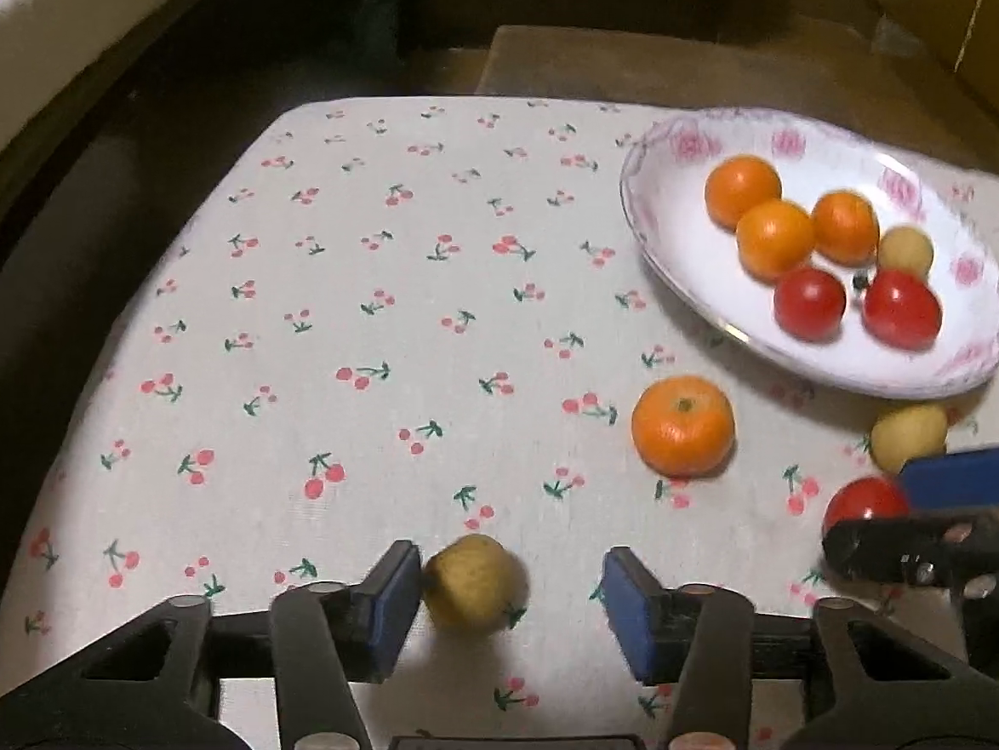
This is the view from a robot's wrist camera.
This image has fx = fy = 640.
Query: Suppose the camera were aimed squarely at the orange at (x=682, y=426). Which way, left or right, should it pan to center the red tomato at (x=900, y=310)?
Result: right
Query: If the red tomato at (x=900, y=310) started tipping sideways toward the orange at (x=682, y=426), which side of the red tomato at (x=900, y=310), right or left as the camera sees it, would need a brace?
Result: left
